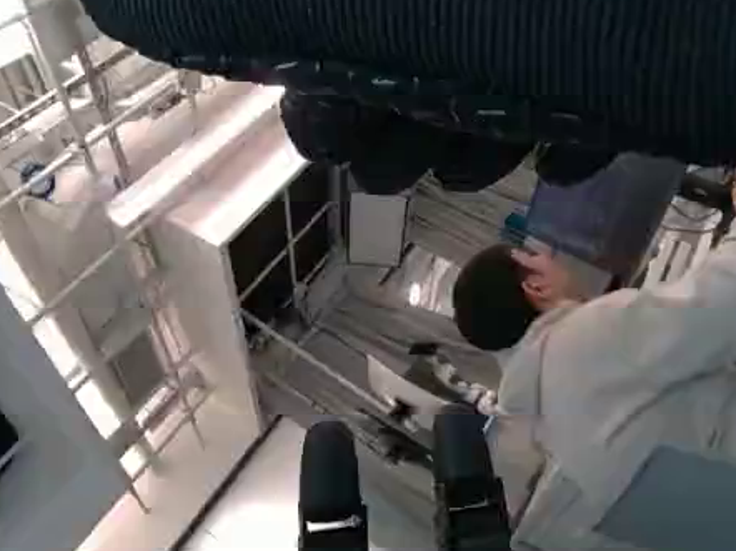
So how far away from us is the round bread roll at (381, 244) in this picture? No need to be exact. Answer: no round bread roll visible
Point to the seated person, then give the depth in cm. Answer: (641, 372), 91 cm
